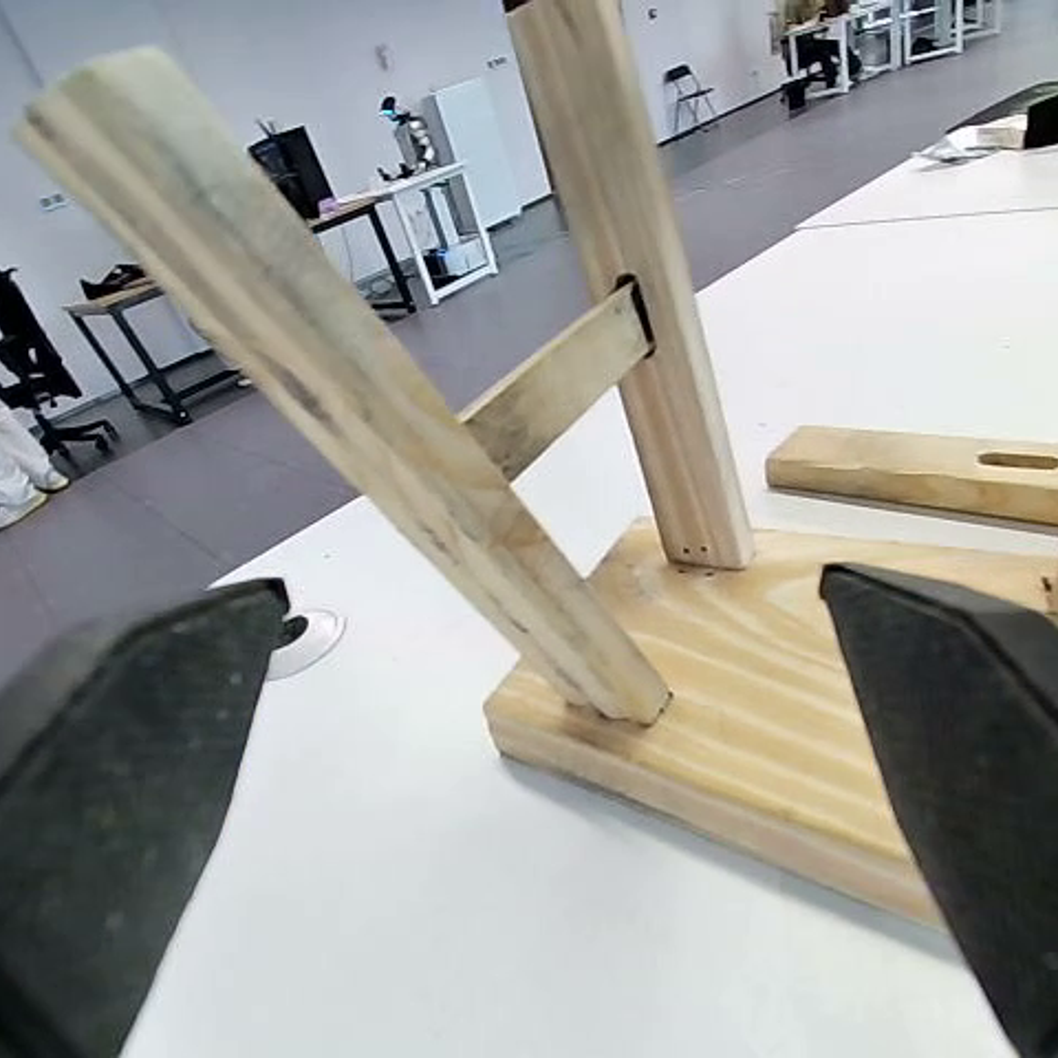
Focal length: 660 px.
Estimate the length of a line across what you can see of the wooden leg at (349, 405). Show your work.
Actual size ≈ 2.9 cm
Edge pixels: (313, 440), (407, 352)
Size in the image = √((407 - 313)² + (440 - 352)²) = 129 px
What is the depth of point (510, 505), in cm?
17.1
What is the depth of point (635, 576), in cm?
28.7
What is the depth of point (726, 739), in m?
0.21
